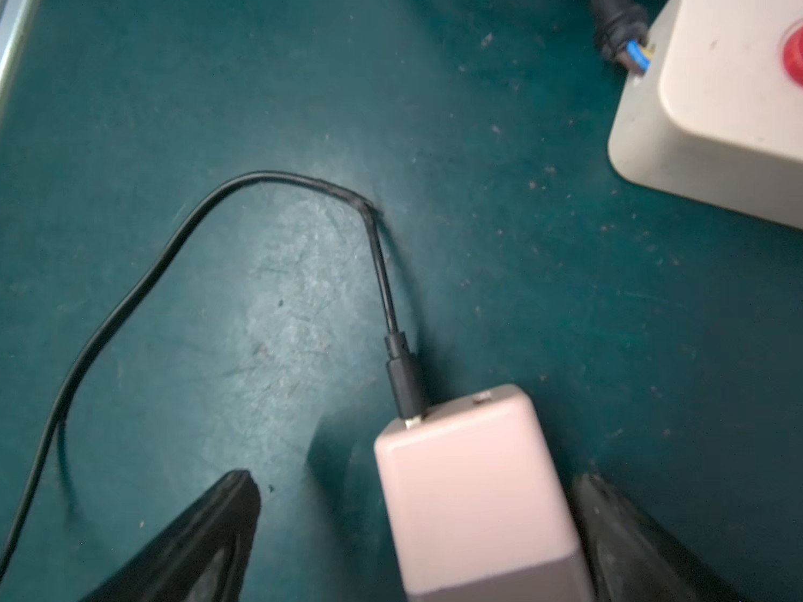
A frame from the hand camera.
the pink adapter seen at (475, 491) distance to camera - 0.086 metres
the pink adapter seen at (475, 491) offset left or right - Right by 0.017 metres
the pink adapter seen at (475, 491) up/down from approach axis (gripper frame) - Up by 0.009 metres
